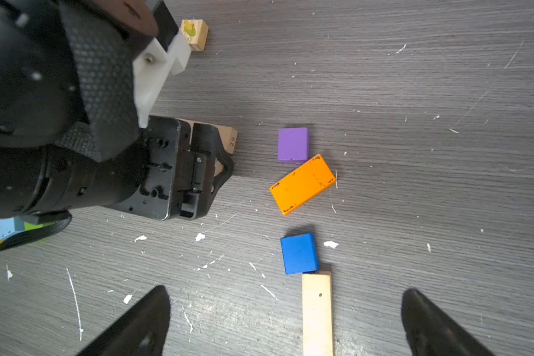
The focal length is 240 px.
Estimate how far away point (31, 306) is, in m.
0.295
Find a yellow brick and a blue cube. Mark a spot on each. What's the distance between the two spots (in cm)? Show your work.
Yellow brick: at (311, 178), depth ≈ 22.5 cm
Blue cube: at (299, 253), depth ≈ 21.5 cm
Difference across the image ≈ 6.3 cm
Depth difference = 22.5 - 21.5 = 1.0 cm
Straight-line distance = √(difference across the image² + depth difference²) = √(6.3² + 1.0²) = 6.4 cm
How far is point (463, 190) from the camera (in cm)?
20.6
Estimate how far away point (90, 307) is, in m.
0.275
